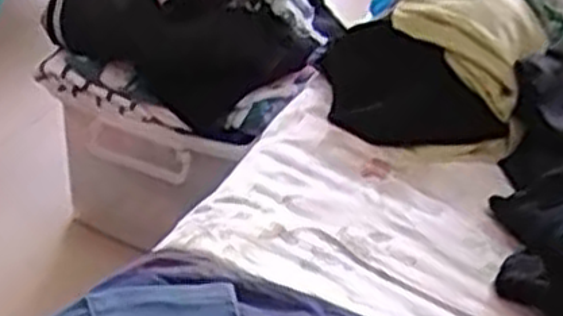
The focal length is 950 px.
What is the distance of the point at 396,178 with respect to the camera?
96.2cm

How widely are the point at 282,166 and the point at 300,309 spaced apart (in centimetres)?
21.1

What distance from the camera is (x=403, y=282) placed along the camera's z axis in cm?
83.6

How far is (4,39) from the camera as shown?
85.59 inches

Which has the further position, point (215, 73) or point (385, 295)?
point (215, 73)

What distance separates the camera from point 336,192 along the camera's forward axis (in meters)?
0.920

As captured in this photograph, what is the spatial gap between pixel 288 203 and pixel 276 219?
0.030 meters

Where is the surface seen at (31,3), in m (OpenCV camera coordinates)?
(-0.565, -0.351, 2.116)

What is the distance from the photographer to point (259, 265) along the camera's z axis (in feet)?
2.713

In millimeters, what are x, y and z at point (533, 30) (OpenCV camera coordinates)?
(280, -142, 1081)

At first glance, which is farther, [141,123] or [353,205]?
[141,123]

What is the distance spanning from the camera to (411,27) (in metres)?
1.051

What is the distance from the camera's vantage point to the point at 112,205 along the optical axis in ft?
4.785

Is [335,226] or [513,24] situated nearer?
[335,226]

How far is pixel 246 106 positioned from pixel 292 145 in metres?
0.340

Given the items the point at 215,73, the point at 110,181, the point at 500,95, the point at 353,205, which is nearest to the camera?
the point at 353,205

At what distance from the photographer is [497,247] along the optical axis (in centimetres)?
89.2

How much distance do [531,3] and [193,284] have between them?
0.560m

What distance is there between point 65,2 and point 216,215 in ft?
2.069

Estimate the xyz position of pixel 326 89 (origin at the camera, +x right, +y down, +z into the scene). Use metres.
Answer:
(0.049, -0.076, 1.064)

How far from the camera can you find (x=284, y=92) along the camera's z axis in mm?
1340

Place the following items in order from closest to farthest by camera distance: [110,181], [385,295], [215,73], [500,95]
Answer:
[385,295]
[500,95]
[215,73]
[110,181]

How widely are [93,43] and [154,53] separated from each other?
0.103 metres
